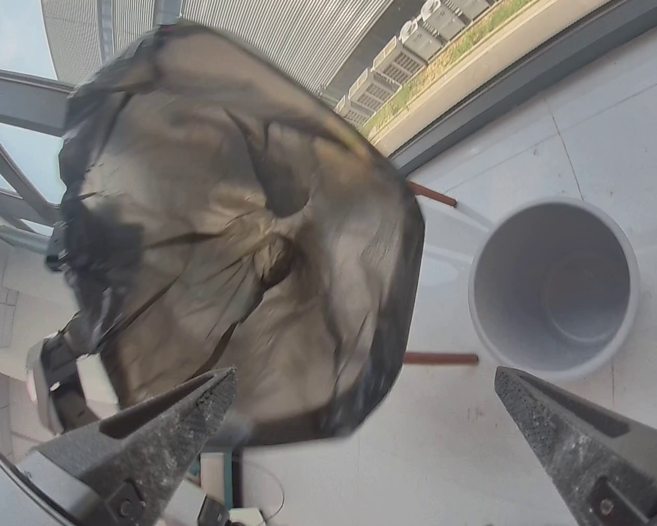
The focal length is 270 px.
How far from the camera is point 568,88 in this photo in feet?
1.315

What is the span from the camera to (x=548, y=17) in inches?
13.33

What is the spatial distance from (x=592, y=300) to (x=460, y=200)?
1.409 ft

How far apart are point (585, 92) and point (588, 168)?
19.5cm

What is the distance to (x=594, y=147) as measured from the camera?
14.08 inches

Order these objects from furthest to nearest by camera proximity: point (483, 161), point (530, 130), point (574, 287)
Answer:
point (483, 161)
point (530, 130)
point (574, 287)

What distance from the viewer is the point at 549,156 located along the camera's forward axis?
453 mm

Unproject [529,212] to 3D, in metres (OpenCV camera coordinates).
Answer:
(0.274, -0.065, 0.307)

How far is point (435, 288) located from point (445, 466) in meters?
0.471

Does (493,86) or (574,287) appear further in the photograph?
(493,86)

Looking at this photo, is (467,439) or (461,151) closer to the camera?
(467,439)

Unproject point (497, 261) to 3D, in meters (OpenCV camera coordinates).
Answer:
(0.267, 0.001, 0.383)

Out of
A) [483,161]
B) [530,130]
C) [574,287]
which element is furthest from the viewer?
[483,161]

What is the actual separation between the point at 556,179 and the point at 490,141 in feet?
0.779

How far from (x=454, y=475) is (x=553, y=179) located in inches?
28.70

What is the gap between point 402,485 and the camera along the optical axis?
0.646 meters

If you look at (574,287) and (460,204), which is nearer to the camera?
(574,287)

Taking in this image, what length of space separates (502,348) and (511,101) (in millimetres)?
620

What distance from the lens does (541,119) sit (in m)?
0.471

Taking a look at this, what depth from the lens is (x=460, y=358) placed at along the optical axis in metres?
0.543

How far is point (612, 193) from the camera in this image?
0.328m

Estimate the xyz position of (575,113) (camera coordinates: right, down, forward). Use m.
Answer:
(0.536, -0.322, 0.392)

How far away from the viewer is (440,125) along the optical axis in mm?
732
